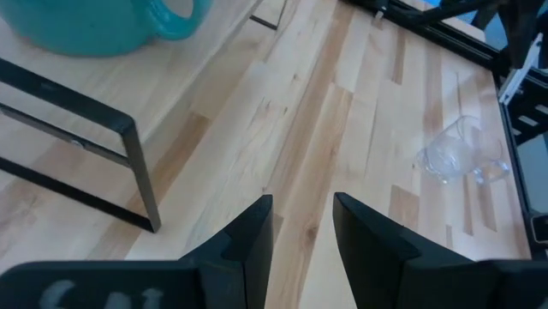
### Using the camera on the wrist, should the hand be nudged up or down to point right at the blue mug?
up

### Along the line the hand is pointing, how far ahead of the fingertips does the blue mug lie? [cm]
9.0

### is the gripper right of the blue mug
Yes.

